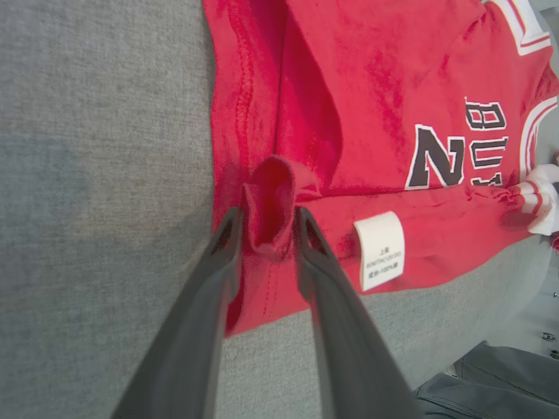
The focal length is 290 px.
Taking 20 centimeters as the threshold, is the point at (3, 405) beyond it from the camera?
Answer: no
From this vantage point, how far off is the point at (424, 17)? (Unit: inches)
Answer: Roughly 6.7 inches.
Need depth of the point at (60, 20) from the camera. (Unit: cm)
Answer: 8.4 centimeters or so.
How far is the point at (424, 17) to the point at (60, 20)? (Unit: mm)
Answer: Somewhere around 192 millimeters.
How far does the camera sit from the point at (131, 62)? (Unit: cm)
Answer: Around 9.7 centimeters.
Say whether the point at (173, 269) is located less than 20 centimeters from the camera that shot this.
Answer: yes
